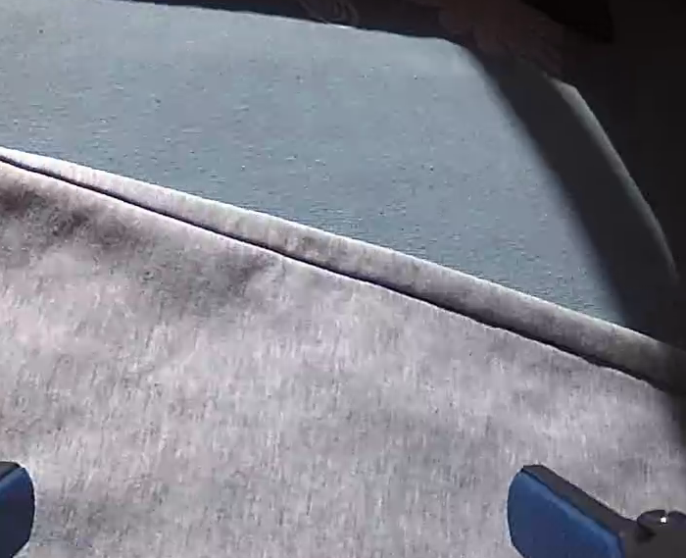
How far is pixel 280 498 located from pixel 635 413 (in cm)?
14.8

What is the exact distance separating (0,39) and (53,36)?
22 mm

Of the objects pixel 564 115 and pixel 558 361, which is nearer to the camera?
pixel 558 361

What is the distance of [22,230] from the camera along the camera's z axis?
0.680 ft

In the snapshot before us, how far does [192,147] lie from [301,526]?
141mm

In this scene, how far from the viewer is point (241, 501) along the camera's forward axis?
18.6 centimetres

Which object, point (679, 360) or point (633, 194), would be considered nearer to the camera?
point (679, 360)

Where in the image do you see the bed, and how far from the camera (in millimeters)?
(183, 78), 281 millimeters

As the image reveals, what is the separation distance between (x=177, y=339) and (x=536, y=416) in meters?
0.122

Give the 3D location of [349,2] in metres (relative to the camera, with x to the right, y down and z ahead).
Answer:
(0.005, -0.146, 0.369)

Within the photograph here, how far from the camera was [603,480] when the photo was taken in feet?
0.776

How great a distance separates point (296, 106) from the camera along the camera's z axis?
294 millimetres

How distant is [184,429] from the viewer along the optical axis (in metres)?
0.193

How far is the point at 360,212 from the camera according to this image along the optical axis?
0.879 ft

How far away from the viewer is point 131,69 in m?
0.275

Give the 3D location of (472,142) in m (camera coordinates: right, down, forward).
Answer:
(0.060, -0.062, 0.326)

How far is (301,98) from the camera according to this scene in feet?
0.982

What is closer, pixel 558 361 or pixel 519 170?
pixel 558 361
